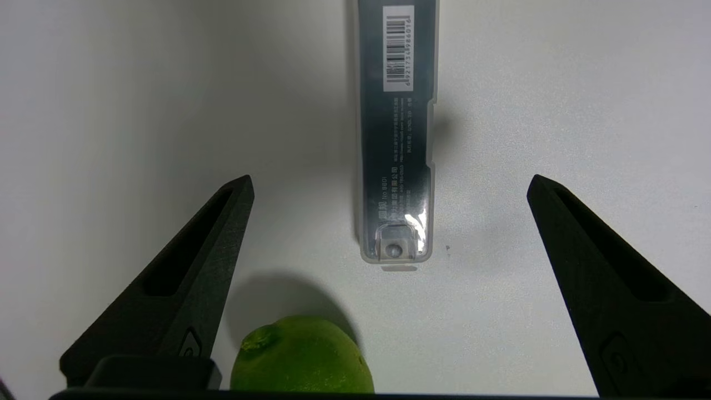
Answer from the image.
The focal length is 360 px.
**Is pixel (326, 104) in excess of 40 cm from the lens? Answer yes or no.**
no

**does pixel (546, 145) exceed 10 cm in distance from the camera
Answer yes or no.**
yes

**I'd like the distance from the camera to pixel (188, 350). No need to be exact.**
Depth: 8 cm.

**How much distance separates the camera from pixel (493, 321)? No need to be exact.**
Maybe 21 cm.

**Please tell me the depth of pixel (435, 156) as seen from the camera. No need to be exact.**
Somewhere near 19 cm.

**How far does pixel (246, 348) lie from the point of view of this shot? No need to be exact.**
16 cm or so.

